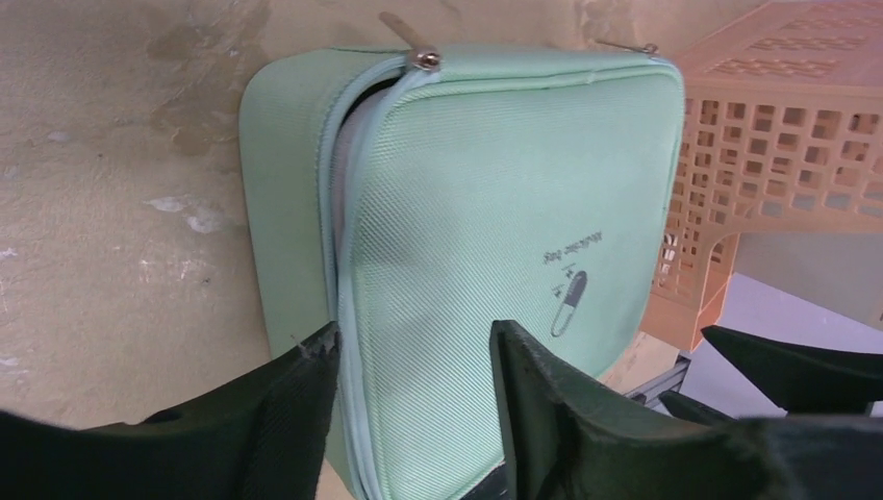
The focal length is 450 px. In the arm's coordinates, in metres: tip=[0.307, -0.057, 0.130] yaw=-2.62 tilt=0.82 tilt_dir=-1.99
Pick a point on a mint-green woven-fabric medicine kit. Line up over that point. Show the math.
Mint-green woven-fabric medicine kit: pixel (458, 186)
Where the gripper would land: (376, 298)
Gap right in the picture ≈ 0.037 m
Gap up in the picture ≈ 0.038 m
Picture right, in the arm's axes = (cos(yaw), sin(yaw)) = (cos(-2.62), sin(-2.62)) = (-0.867, -0.498)
Picture up, in the arm's axes = (-sin(yaw), cos(yaw)) = (0.498, -0.867)
Move = gap right × picture right + gap up × picture up = 0.037 × (-0.867, -0.498) + 0.038 × (0.498, -0.867) = (-0.013, -0.051) m
New position = tip + move = (0.307, -0.057) + (-0.013, -0.051) = (0.294, -0.108) m
Distance to move = √((-0.013)² + (-0.051)²) = 0.053 m
Lined up to begin with (within 0.02 m)? 0.053 ≥ 0.02, so no
